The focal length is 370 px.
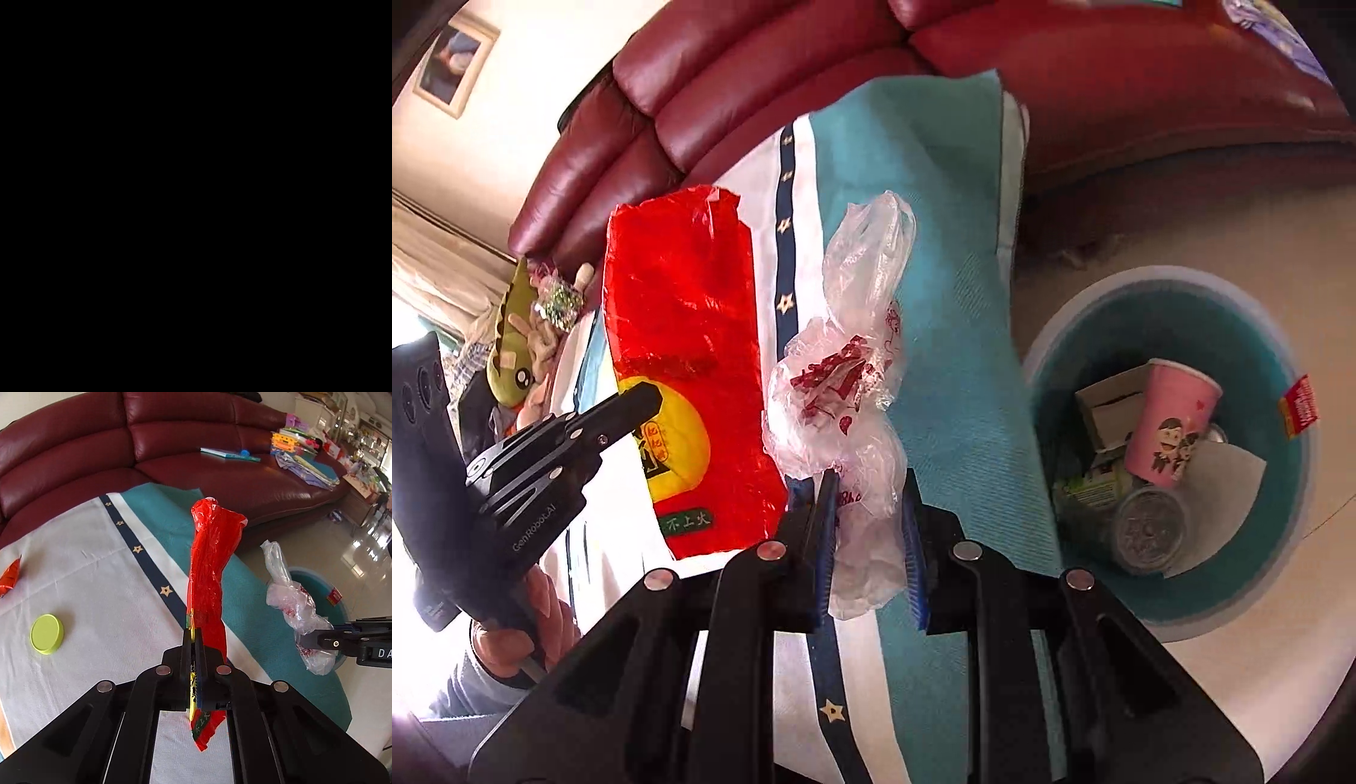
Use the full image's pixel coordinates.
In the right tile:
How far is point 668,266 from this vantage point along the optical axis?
0.471ft

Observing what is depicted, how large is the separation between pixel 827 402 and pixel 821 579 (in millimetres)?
60

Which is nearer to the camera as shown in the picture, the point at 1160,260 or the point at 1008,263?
the point at 1008,263

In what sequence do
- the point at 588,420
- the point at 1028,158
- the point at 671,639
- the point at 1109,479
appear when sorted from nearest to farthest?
the point at 671,639 < the point at 588,420 < the point at 1109,479 < the point at 1028,158

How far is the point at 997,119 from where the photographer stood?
0.319 meters

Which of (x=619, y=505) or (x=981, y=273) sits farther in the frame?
(x=619, y=505)

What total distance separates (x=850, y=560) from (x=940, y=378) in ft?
0.328

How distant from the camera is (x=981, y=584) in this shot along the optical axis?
2.57 inches

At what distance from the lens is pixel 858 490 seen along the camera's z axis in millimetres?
116

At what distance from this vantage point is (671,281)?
14.7 cm

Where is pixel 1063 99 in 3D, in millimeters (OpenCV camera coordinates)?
(230, -341, 289)

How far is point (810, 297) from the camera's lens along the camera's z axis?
24.8 centimetres

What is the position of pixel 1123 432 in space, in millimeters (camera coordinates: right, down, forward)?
(220, 37, 264)

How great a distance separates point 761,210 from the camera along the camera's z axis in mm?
334

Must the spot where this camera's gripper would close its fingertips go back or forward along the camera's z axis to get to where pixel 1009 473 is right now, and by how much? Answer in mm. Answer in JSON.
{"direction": "forward", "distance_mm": 20}

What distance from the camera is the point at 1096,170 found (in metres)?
0.350

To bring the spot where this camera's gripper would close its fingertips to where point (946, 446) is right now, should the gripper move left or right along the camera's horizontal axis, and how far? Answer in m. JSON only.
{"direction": "right", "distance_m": 0.035}

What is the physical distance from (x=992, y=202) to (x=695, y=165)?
2.864ft

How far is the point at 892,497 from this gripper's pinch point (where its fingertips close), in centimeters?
1.5

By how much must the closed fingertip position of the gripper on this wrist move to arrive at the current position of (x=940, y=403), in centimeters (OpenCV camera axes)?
(3.3, -3.0, 4.8)

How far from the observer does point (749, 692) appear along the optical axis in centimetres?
4.0

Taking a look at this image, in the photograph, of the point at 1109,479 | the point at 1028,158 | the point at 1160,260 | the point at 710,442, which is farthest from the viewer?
the point at 1160,260

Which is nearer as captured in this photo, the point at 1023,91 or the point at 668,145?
the point at 1023,91

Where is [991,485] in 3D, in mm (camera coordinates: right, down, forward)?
(53, 42, 153)

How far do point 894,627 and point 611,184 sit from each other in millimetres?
1312

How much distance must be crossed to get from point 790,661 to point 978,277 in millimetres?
246

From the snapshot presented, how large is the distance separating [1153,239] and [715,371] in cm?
80.8
